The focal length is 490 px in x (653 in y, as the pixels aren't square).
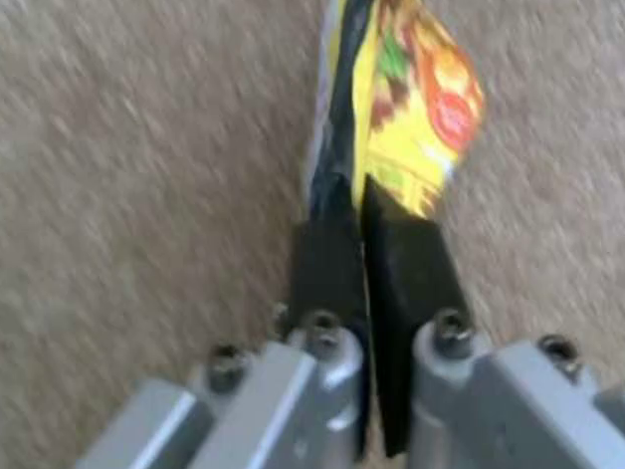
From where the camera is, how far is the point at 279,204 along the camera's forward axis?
0.143 meters

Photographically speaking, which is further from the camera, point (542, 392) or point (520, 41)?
point (520, 41)

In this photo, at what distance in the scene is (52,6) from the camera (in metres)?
0.132

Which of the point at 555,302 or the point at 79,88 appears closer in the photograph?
the point at 79,88

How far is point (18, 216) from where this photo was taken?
117 millimetres

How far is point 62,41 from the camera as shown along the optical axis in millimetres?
131

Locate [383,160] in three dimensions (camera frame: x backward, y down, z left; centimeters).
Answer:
(-13.3, -1.6, -2.0)

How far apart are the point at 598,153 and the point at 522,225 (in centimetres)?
5.5

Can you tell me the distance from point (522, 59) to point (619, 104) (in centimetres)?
5.5

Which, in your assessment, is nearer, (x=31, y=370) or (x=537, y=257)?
(x=31, y=370)

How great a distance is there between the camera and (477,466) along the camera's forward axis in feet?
0.289

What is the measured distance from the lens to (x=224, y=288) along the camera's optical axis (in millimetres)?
132

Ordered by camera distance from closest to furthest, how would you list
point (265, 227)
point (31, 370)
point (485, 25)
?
1. point (31, 370)
2. point (265, 227)
3. point (485, 25)

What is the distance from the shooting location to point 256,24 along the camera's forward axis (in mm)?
155

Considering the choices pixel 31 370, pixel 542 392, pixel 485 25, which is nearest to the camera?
pixel 542 392

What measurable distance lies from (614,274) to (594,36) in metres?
0.089

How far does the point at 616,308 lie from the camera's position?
182 mm

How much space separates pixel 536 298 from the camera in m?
0.169

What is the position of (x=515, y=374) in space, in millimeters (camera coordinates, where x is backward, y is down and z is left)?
(-76, 17, -32)

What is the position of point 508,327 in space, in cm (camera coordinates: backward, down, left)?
(-16.2, 2.3, -6.6)

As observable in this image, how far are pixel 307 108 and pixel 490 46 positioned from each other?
0.283 feet

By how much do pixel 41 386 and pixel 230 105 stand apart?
7.5cm
